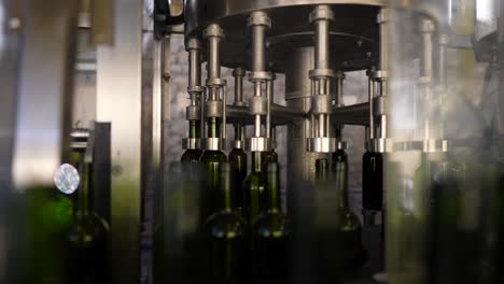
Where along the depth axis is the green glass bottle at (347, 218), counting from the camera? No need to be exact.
135 cm.
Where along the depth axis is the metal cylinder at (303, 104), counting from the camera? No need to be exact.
175 cm.
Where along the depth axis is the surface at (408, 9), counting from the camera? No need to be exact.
114 cm.
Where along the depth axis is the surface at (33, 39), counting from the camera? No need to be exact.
124 cm.
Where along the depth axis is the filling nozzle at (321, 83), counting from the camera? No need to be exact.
142 cm.
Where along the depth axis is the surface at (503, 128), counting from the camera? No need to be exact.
142 cm.
